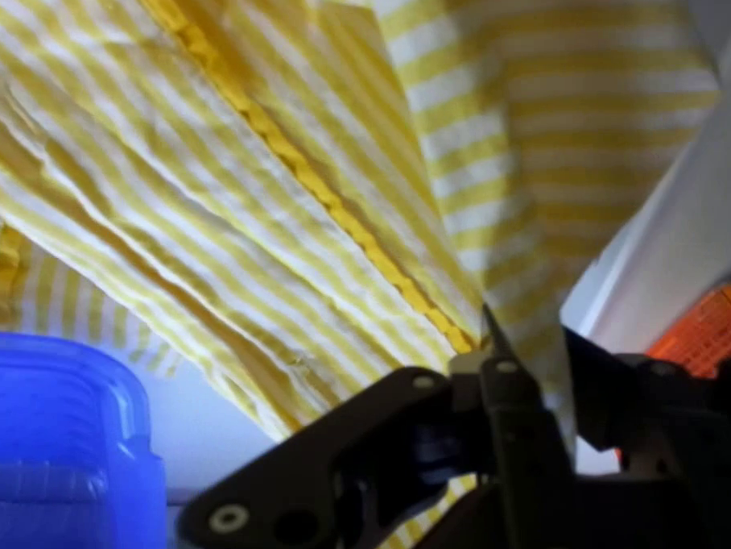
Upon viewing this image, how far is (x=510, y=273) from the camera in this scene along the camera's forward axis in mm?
134

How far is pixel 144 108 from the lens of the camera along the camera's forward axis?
19.3 centimetres

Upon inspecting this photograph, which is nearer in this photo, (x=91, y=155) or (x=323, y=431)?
(x=323, y=431)

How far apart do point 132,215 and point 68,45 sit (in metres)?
0.055

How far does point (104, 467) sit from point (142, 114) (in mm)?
191

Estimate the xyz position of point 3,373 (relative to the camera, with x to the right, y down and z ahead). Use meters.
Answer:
(-0.155, 0.043, 0.267)

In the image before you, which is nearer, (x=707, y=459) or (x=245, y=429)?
(x=707, y=459)

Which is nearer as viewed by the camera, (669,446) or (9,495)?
(669,446)

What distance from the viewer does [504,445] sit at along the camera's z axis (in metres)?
0.092

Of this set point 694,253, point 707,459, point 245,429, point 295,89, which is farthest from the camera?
point 245,429

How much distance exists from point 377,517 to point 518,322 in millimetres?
53

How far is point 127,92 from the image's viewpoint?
19.1 centimetres

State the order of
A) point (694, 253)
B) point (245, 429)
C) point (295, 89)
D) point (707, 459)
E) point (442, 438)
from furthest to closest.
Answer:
point (245, 429)
point (694, 253)
point (295, 89)
point (442, 438)
point (707, 459)

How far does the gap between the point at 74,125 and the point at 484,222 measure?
5.57 inches

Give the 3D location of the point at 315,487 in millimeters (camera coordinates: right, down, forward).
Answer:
(-8, 33, 92)

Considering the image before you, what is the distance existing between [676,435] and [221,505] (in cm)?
7.2

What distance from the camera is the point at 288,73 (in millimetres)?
188

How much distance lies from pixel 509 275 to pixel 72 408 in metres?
0.231

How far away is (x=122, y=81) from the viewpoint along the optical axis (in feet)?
0.622

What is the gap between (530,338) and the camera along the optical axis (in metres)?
0.132

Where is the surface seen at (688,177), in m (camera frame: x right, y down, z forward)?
(0.131, -0.039, 0.230)

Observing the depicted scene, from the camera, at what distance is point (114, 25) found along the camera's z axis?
18.1 centimetres

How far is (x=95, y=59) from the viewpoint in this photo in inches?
7.35
